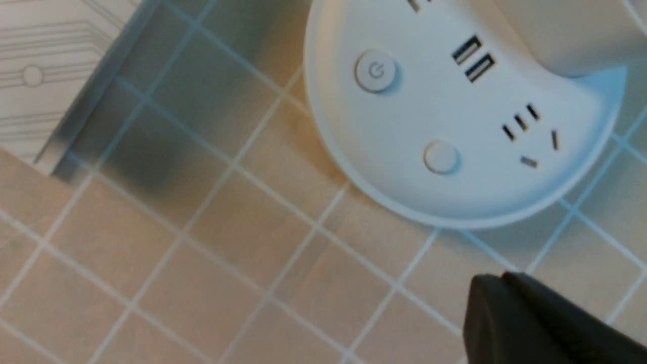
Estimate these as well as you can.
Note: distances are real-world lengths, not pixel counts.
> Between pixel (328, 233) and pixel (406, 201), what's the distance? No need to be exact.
about 4 centimetres
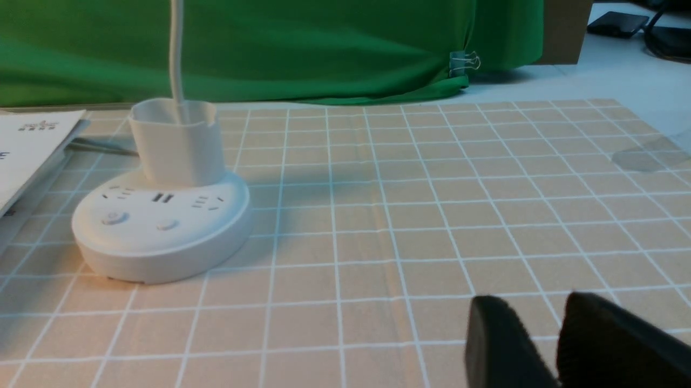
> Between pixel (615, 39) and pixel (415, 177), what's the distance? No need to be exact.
about 64 centimetres
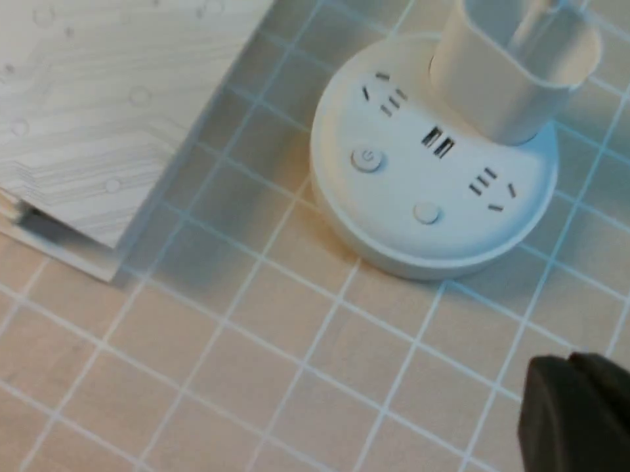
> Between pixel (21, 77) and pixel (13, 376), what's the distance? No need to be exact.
about 15 centimetres
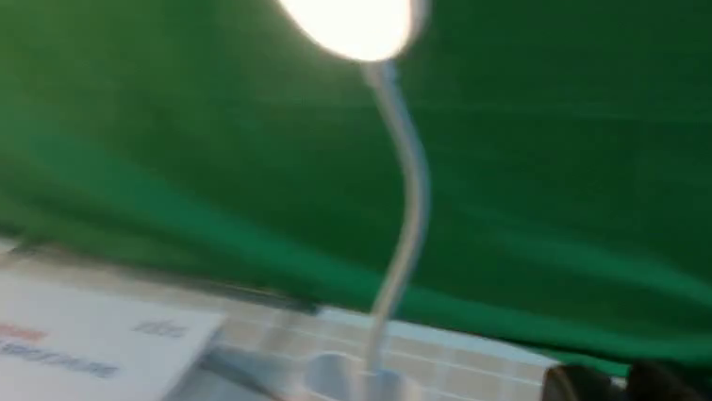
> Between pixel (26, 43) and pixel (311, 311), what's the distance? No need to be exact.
about 33 centimetres
